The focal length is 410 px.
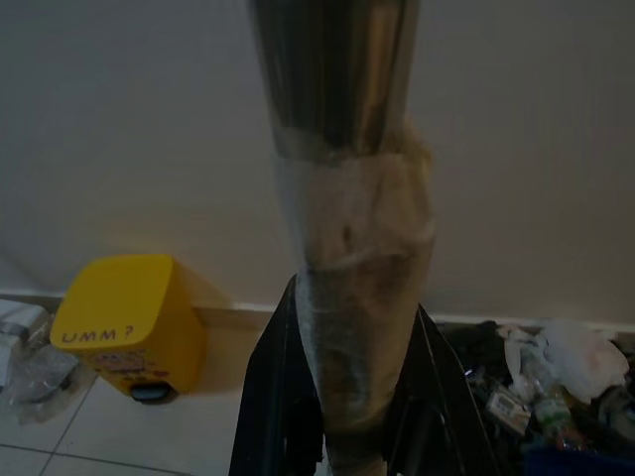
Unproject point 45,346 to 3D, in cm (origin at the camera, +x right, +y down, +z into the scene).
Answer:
(-72.8, 29.2, 106.2)

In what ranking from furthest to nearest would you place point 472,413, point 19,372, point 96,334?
point 19,372 → point 96,334 → point 472,413

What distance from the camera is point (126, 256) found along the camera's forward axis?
0.931m

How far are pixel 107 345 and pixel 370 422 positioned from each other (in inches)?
33.88

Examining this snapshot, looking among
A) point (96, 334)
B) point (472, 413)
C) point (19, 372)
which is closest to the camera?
point (472, 413)

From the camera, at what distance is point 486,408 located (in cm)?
82.8

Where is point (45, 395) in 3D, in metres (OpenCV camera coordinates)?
(-0.680, 0.393, 0.994)

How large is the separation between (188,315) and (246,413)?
96.3cm

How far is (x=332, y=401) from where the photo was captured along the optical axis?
0.210 ft

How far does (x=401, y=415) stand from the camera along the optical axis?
0.216ft

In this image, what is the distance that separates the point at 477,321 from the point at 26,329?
1.178m

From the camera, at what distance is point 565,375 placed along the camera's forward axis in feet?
2.737

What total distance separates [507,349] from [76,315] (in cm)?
92.0

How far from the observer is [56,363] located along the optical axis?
1019 mm

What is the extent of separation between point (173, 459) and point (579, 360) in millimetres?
884

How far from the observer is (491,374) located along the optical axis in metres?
0.872

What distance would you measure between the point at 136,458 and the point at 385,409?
1029 mm

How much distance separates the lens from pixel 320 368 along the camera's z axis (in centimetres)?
6.1

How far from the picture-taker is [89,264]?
3.034 feet

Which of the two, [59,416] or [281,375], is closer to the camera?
[281,375]

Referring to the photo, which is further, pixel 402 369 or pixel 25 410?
pixel 25 410

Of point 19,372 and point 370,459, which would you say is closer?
point 370,459

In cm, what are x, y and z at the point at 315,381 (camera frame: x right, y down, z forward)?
(-0.1, 2.3, 6.3)
